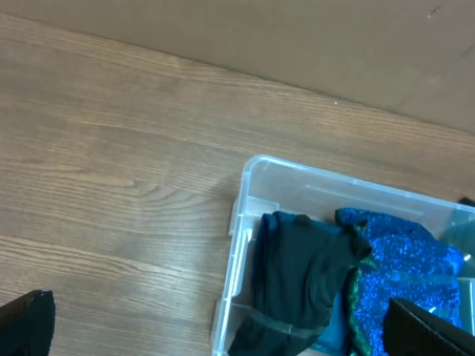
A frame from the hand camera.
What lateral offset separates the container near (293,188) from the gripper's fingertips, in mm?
right by 110 millimeters
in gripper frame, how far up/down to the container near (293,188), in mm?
down by 146 millimeters
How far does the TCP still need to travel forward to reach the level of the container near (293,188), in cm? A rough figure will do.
38 centimeters
